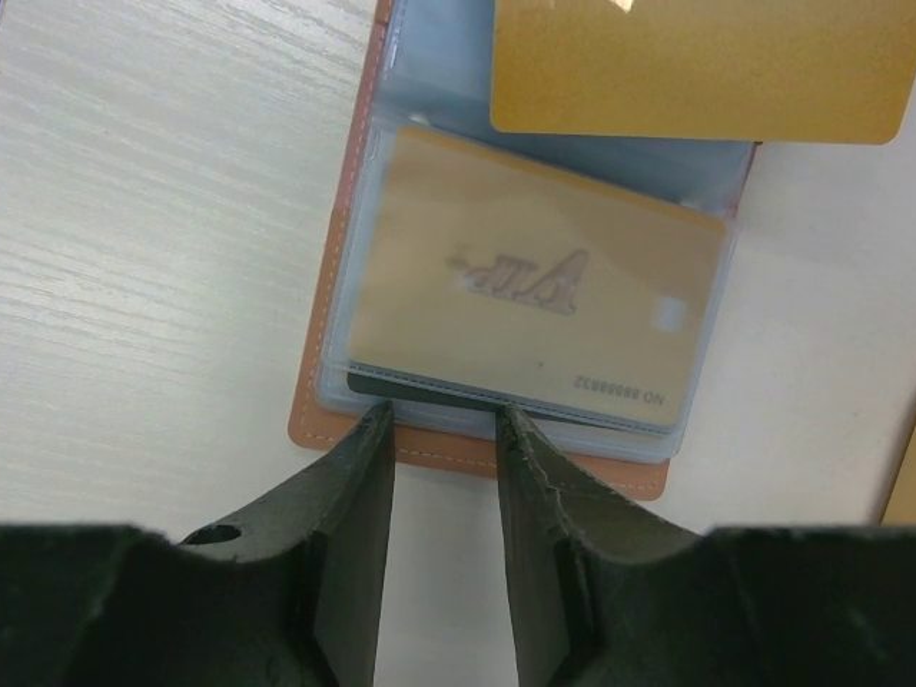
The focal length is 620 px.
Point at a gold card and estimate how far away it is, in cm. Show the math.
Pixel: (540, 275)
Opposite edges: (371, 244), (702, 326)
Size in the image = √((702 − 371)² + (326 − 244)²) = 341 px
Real size ≈ 8.5 cm
Distance = focal length × real size / size in the image = 620 × 8.5 / 341 = 15.5 cm
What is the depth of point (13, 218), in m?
0.131
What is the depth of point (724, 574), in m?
0.035
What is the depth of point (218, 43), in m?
0.135
